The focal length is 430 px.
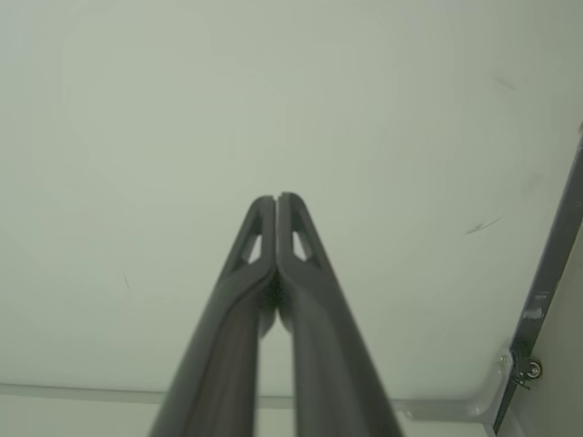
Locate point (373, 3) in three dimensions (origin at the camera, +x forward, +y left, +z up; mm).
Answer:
(636, -116, 310)

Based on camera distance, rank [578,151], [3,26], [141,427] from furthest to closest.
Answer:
1. [141,427]
2. [578,151]
3. [3,26]

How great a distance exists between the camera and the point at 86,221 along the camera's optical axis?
31.12 inches

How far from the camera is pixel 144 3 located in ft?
2.019

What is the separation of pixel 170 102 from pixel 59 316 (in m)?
0.553

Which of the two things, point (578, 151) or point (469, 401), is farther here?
point (469, 401)

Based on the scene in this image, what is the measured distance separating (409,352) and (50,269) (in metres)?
0.807

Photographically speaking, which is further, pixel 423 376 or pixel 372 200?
pixel 423 376

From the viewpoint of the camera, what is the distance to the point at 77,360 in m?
0.974

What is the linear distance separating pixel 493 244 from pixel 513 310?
7.46 inches

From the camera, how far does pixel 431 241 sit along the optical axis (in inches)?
33.75

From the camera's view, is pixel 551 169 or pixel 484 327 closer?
pixel 551 169

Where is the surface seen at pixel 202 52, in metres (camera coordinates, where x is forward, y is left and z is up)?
(0.657, 0.136, 0.255)

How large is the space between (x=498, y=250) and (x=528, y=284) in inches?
4.71

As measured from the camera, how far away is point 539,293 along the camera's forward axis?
3.031 feet

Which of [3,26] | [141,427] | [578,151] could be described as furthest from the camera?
[141,427]

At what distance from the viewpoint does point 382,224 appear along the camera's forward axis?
83.4 cm

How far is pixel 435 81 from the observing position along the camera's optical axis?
0.700 meters

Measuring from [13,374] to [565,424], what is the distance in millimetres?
1230

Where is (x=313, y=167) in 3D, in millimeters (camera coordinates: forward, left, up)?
(767, -37, 91)

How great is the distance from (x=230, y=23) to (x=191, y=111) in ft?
0.492

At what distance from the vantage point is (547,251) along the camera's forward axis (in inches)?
34.37

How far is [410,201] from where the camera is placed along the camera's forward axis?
0.812m
